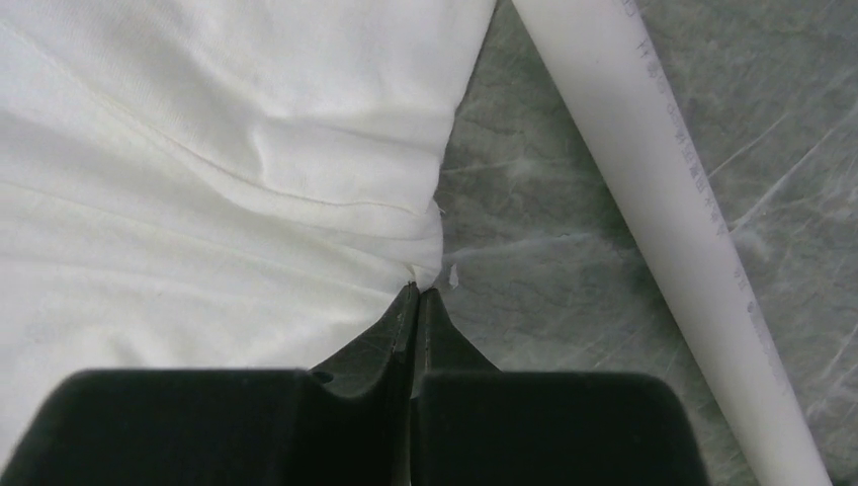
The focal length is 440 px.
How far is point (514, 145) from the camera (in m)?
0.14
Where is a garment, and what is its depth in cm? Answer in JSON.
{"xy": [225, 132], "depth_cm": 12.9}
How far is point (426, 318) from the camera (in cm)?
11.0
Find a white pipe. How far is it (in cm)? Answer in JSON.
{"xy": [588, 32], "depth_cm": 10.9}
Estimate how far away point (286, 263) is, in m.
0.15
